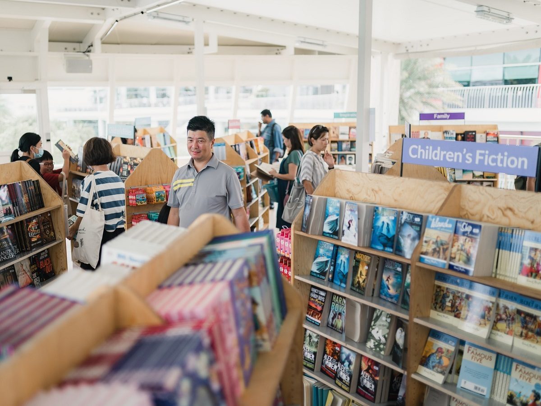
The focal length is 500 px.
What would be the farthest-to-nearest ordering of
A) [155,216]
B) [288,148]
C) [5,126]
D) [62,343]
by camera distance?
1. [5,126]
2. [288,148]
3. [155,216]
4. [62,343]

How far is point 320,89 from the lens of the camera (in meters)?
16.1

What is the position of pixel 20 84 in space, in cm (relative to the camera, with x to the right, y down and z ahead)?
(-540, -256, 1080)

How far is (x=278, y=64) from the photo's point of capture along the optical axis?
48.9 ft

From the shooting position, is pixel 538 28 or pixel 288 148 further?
pixel 538 28

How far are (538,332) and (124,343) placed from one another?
214 cm

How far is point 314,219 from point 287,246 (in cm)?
50

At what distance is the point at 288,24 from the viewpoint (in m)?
12.0

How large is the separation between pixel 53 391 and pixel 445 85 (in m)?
19.9

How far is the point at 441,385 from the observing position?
2.77 m

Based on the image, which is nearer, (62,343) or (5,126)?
(62,343)

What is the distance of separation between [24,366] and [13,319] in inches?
10.1

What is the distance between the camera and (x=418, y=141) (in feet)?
10.9

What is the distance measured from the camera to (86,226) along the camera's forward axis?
13.6 ft

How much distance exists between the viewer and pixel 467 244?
2.63 m

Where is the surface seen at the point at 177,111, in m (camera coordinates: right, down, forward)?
(-2.65, -2.60, 14.21)

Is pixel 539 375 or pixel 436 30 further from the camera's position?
pixel 436 30

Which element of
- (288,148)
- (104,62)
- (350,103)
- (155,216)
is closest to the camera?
(155,216)

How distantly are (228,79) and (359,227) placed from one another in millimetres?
12144

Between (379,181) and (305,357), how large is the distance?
1.34m

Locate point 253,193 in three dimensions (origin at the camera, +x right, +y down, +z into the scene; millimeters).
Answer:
(-245, -134, 7227)

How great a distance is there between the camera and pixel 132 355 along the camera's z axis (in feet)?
3.54

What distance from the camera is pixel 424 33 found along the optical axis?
502 inches
